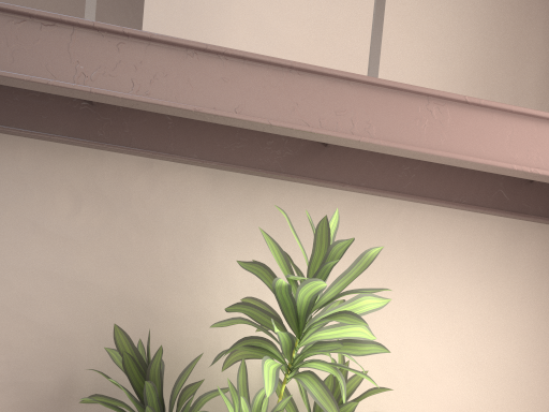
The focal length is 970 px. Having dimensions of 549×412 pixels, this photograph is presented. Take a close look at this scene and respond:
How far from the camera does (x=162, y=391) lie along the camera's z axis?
3437 mm

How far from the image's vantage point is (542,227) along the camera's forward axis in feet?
13.5

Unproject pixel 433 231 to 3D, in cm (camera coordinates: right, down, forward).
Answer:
(64, 9, 405)

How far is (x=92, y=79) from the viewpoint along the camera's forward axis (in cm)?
321

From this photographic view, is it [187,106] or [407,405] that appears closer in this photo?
[187,106]

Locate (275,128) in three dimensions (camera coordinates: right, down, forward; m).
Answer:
(0.01, -0.23, 3.27)

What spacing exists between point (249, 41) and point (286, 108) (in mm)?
924

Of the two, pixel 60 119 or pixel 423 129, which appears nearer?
pixel 423 129

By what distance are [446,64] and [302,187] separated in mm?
828

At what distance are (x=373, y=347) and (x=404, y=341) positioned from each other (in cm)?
82

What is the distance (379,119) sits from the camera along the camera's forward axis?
3335 millimetres

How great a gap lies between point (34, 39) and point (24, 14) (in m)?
0.07

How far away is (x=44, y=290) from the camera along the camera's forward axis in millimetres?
3772

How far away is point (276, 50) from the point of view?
416 centimetres

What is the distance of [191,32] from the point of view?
13.5 ft

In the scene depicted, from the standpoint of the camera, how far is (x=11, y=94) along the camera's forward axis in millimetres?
3860

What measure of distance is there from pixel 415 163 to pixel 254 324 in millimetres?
1088

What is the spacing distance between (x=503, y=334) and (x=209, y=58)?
1652mm

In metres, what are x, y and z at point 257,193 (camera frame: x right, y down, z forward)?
(-0.06, -0.04, 3.96)

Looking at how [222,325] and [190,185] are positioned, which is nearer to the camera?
[222,325]

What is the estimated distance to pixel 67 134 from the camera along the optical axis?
12.7 feet
